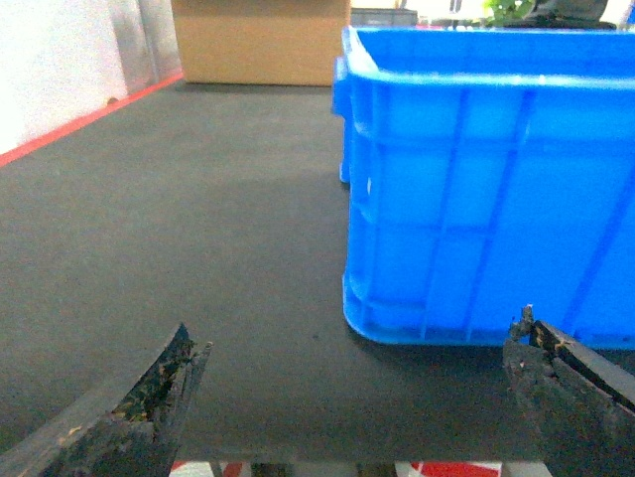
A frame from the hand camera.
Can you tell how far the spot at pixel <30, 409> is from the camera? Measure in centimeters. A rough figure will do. 24 cm
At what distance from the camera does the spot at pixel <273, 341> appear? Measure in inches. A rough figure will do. 11 in
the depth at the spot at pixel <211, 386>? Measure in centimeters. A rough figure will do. 25 cm
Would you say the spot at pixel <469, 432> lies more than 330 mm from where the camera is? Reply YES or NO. NO
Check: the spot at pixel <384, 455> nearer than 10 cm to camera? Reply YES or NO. NO
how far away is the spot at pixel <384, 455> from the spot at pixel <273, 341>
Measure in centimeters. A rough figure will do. 10 cm
